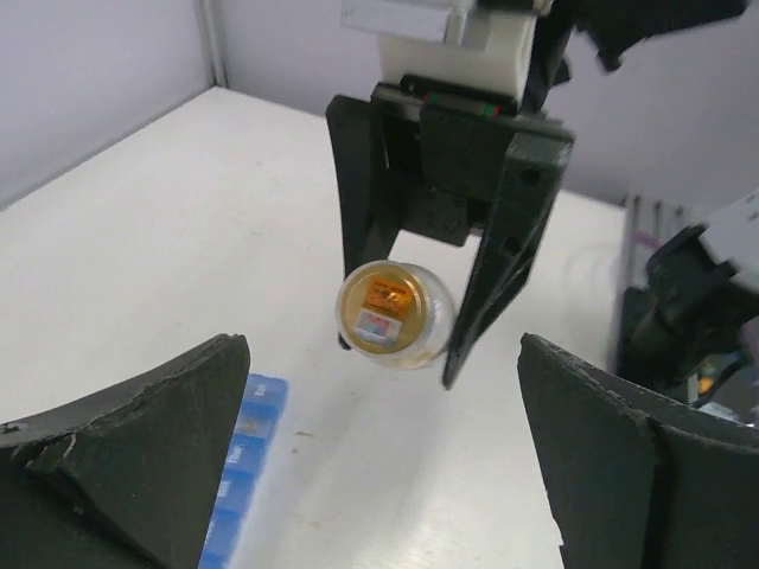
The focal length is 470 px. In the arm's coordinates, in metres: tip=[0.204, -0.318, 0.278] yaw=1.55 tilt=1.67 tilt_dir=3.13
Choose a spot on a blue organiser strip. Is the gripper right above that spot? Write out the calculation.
Blue organiser strip: at (265, 397)
Where the gripper would land: (351, 568)
Offset right in the image ~ -0.080 m
Offset up in the image ~ 0.118 m
Image right, in the arm's axes = (cos(yaw), sin(yaw)) = (cos(1.55), sin(1.55)) = (0.021, 1.000)
Image up, in the arm's axes = (-sin(yaw), cos(yaw)) = (-1.000, 0.021)
Move = offset right * image right + offset up * image up = -0.080 * (0.021, 1.000) + 0.118 * (-1.000, 0.021) = (-0.120, -0.078) m
Goal = tip + move = (0.204, -0.318) + (-0.120, -0.078) = (0.084, -0.396) m
Length of the move = sqrt((-0.120)**2 + (-0.078)**2) = 0.143 m
Lined up (within 0.02 m)? 0.143 >= 0.02, so no
